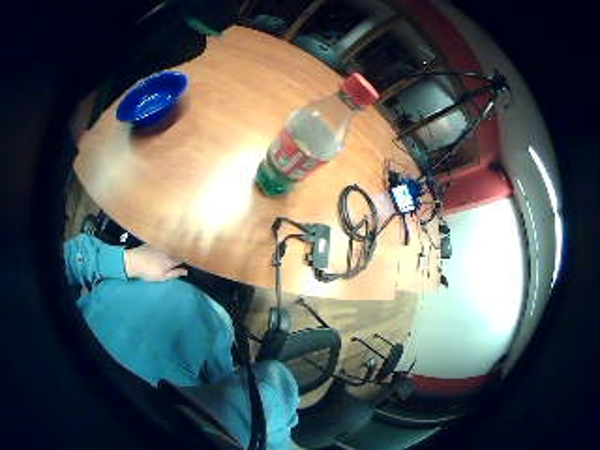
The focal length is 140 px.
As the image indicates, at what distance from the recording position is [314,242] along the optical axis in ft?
0.849
